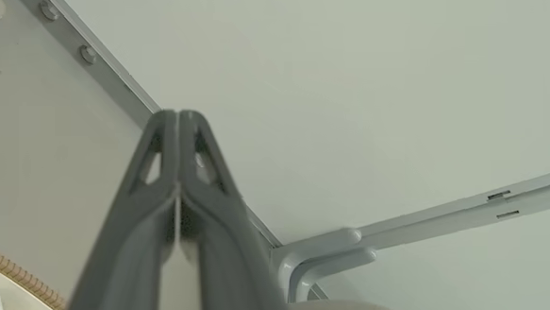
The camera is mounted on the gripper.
> How far is the spot at (68,152) located from the spot at (509,160) (mm)?
695 mm
> Farther one, the spot at (25,291) or the spot at (509,160)?
the spot at (509,160)
> what is distance of the spot at (349,181) to the camera
(Unit: mm)
883 mm
> Between the spot at (382,207) and the spot at (68,152), which is at greater depth?
the spot at (382,207)
> How far is the spot at (375,57) from me, looking through this camera (mm)?
703 mm
> Length of the straight line joining the spot at (349,181) and the spot at (141,77) (mm)?
411 mm
> How far apart are the spot at (382,207) and the spot at (375,57) in real space, point to point (mm)?
325 mm
